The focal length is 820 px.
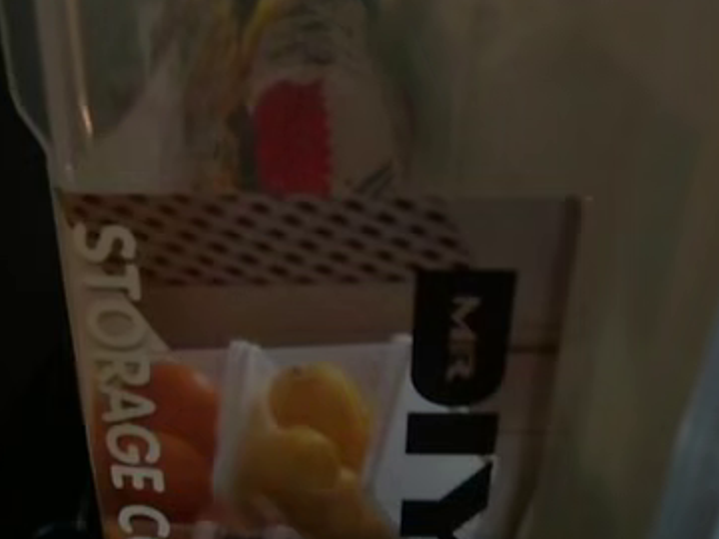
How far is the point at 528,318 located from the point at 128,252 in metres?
0.03

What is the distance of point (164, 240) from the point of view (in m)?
0.06

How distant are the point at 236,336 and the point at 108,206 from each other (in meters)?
0.01

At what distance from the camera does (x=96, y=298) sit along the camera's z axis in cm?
5.9

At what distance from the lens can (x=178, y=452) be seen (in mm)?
63

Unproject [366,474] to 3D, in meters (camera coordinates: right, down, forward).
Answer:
(0.000, 0.016, 0.064)

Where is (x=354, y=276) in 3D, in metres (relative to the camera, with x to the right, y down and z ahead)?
(0.000, 0.000, 0.060)

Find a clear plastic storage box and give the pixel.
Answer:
[438,222]

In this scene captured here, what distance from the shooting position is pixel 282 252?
0.06m

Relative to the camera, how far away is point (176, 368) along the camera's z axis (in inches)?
2.40

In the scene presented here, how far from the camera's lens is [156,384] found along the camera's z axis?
6.1cm

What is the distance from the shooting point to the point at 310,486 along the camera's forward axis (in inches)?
2.50

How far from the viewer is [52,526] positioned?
62 millimetres
